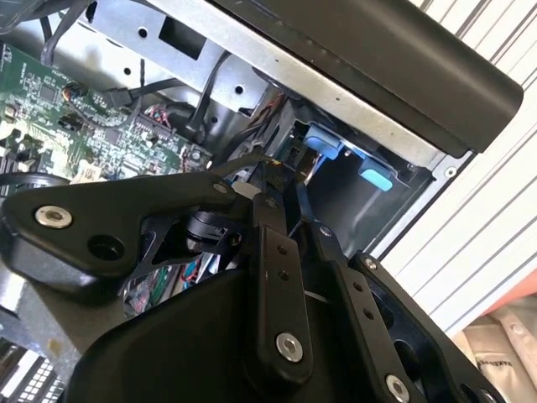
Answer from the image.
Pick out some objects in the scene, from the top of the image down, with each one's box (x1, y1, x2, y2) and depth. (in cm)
1. black cable: [40, 0, 91, 67], 13.5 cm
2. black cable: [39, 17, 53, 42], 16.0 cm
3. green circuit board: [0, 43, 211, 180], 28.7 cm
4. black cable: [186, 50, 231, 132], 20.9 cm
5. black cable: [66, 59, 145, 129], 28.1 cm
6. black cable: [129, 78, 185, 99], 25.9 cm
7. black cable: [164, 102, 194, 120], 27.5 cm
8. blue plastic latch: [305, 125, 340, 160], 14.8 cm
9. blue plastic latch: [358, 158, 393, 191], 15.4 cm

